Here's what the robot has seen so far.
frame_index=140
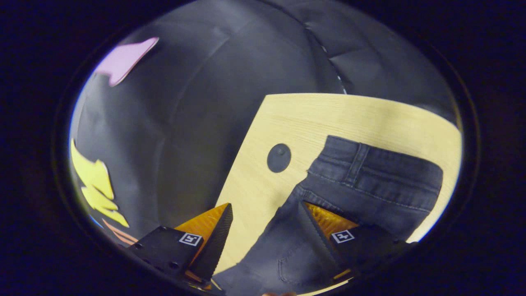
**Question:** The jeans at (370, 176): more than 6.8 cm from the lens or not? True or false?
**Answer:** true

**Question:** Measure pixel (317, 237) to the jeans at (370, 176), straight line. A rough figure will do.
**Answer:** The distance is about 8 cm.

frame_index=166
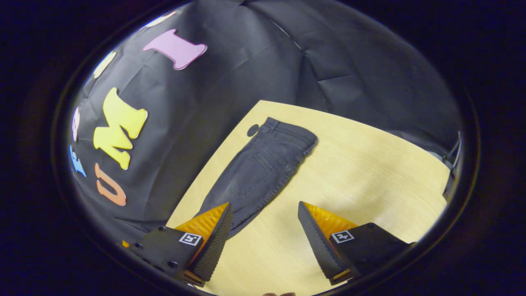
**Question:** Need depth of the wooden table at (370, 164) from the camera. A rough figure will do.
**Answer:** It's roughly 15 cm from the lens.

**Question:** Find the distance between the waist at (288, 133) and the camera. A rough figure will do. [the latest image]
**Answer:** Looks like 28 cm.

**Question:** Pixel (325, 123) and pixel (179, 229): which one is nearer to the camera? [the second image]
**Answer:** The nearer one is pixel (179, 229).

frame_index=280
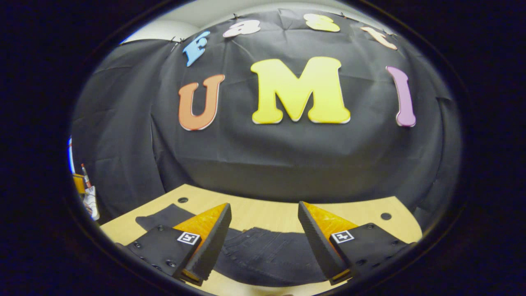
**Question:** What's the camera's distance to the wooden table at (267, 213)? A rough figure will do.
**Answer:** About 46 cm from the camera.

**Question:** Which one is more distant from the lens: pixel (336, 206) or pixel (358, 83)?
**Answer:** Pixel (336, 206) is further away.

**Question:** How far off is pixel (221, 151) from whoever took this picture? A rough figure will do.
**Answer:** 56 cm or so.

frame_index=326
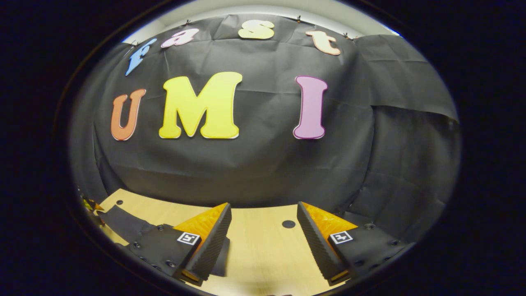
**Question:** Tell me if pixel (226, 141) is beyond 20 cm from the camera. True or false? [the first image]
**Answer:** true

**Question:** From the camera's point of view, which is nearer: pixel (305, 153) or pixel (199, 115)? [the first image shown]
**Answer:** It's pixel (305, 153).

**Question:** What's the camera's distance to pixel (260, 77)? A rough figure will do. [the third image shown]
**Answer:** Roughly 47 cm from the viewpoint.

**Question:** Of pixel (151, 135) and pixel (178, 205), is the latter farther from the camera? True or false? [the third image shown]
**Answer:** false

